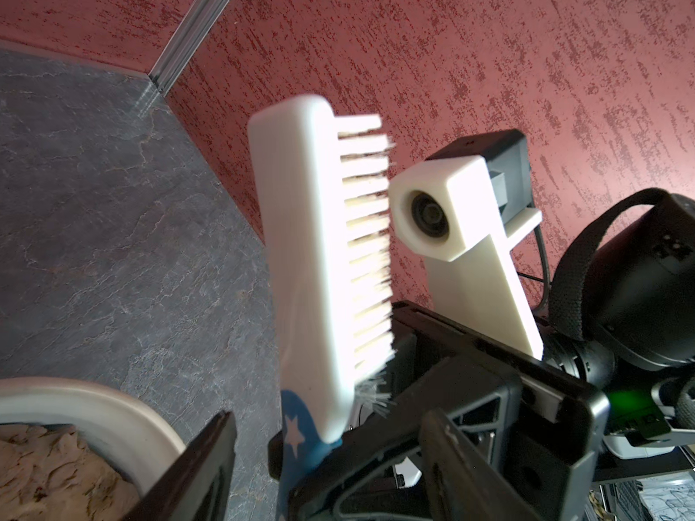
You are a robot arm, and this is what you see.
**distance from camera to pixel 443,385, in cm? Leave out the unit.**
11.6

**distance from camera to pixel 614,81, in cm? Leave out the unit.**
47.7

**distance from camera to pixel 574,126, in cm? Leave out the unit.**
50.7

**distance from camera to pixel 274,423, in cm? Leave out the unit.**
46.0

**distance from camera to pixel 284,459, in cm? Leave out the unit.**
10.7

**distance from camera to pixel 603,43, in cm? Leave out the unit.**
46.4

